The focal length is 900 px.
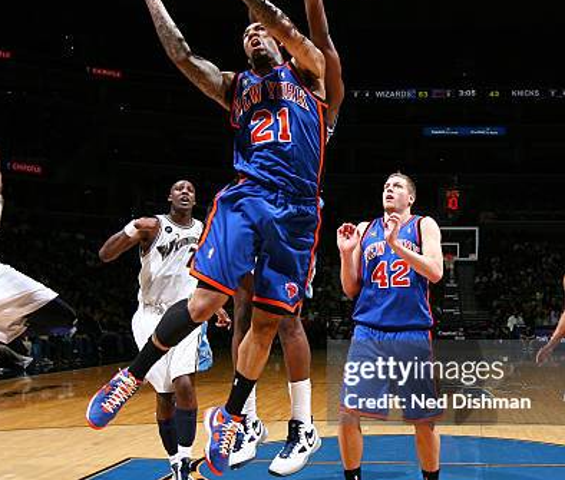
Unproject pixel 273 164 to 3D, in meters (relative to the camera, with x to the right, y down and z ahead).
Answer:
(-0.04, -0.35, 4.16)

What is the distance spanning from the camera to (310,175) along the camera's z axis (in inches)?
167

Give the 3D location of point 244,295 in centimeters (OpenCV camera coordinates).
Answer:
(-19, 28, 458)

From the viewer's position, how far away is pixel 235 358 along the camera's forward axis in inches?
172

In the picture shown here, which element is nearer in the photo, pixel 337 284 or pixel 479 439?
pixel 479 439

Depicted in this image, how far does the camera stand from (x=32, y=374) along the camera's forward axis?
1594 cm

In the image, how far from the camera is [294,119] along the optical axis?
4.22m

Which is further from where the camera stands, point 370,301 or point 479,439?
point 479,439

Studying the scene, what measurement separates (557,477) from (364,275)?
9.29 ft

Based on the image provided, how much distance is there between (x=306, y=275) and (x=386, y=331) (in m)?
1.34

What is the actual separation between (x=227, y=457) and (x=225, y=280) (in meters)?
0.83

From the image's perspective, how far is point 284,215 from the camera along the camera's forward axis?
4.12 metres

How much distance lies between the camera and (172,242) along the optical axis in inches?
249

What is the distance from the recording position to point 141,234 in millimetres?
6118

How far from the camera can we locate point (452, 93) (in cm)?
3206

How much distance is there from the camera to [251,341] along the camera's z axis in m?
4.23

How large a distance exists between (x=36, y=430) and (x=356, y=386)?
5.34m

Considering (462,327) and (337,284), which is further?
(337,284)

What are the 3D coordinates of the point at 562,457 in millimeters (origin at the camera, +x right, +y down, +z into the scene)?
(2536, 1975, 8245)

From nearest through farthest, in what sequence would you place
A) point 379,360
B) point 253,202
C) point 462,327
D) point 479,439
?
point 253,202
point 379,360
point 479,439
point 462,327

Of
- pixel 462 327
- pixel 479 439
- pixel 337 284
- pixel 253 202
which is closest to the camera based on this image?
pixel 253 202

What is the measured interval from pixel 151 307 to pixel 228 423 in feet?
7.74

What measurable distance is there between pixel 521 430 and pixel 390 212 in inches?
228
